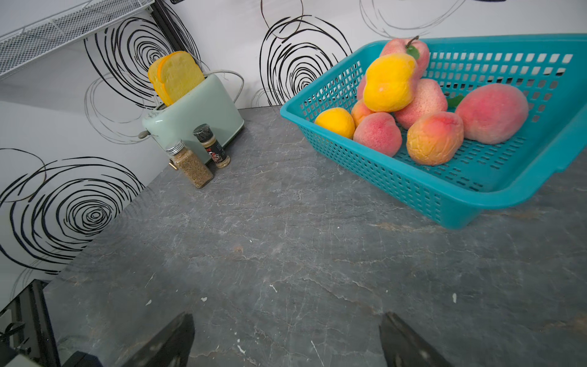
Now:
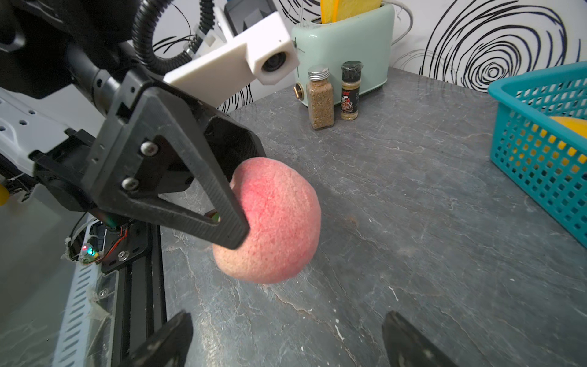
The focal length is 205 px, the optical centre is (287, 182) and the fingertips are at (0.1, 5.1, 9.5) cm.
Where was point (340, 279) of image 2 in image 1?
[236, 304]
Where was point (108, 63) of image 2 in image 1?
out of view
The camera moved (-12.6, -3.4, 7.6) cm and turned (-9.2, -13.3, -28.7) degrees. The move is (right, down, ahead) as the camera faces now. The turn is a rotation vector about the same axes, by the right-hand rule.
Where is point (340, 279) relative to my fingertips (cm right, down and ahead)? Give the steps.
Match in image 1: (236, 304)
Lens distortion: small
With the camera's turn undone = (236, 304) rotated by (9.2, 13.3, 28.7) degrees = (246, 236)
Disparity in x = 246 - 340 = -94 px
Pixels from centre = 246 - 287 = -41 px
Depth = (focal length * move right - pixels from centre * move ahead) / disparity = (205 * (-12.6) - (-41) * 7.6) / (-94) = (-2583 - (-311.6)) / (-94) = -2271.4 / (-94) = 24.2 cm
Right of the camera: about 6.3 cm
Down from the camera: about 10.7 cm
Offset = (right, down, depth) - fingertips = (6.3, 10.7, 24.2) - (0.1, 5.1, 9.5) = (6.2, 5.6, 14.7) cm
Between the fingers? no
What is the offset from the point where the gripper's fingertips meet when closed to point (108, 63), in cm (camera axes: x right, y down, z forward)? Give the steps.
Match in image 1: out of view, so can't triangulate
Estimated depth: about 14.3 cm
Right of the camera: about -12.5 cm
Down from the camera: about -7.8 cm
Offset = (right, down, depth) - fingertips = (-12.5, -7.8, 14.3) - (0.1, 5.1, 9.5) = (-12.6, -12.9, 4.8) cm
Between the fingers? no
